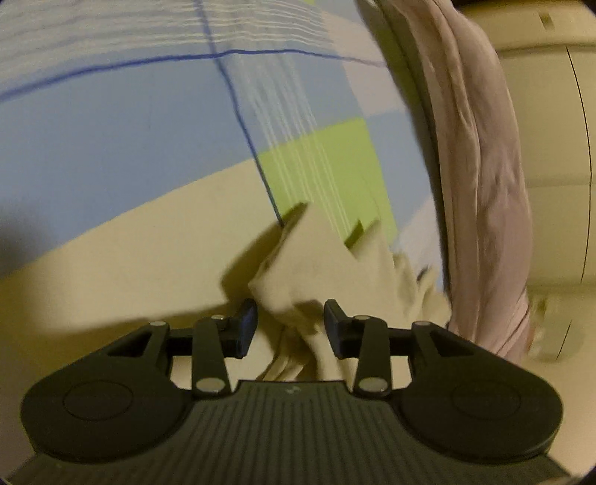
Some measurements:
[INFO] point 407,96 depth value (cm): 37.1
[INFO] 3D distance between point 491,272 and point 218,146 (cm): 49.1
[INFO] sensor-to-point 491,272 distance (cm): 41.5
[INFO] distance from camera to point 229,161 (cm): 15.4
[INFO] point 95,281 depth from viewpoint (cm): 9.8
